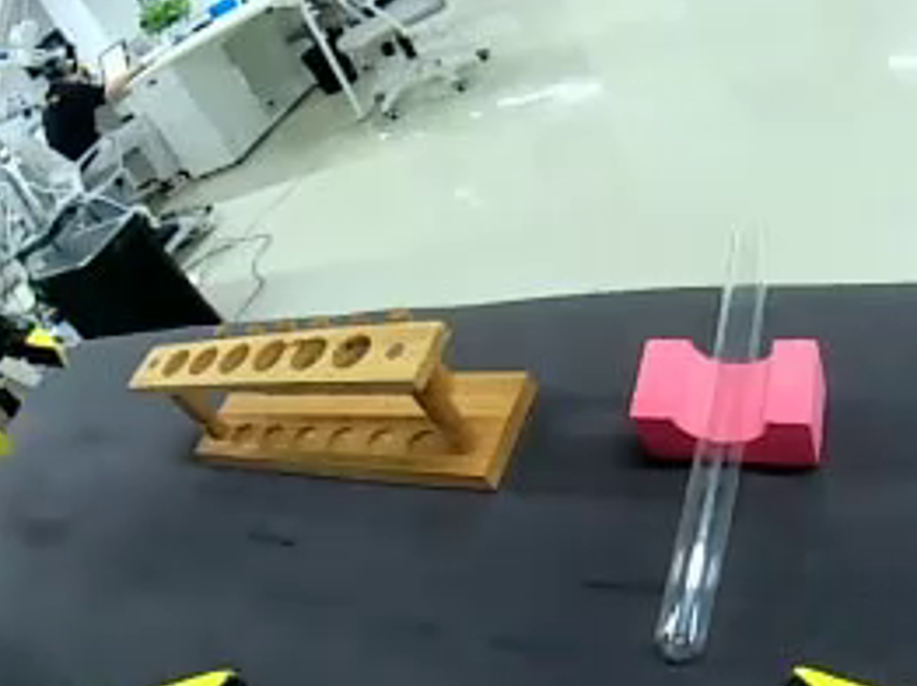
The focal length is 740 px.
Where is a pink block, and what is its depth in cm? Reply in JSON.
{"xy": [771, 397], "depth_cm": 29.5}
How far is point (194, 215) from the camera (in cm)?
298.1
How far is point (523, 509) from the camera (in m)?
0.354
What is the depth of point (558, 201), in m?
2.042
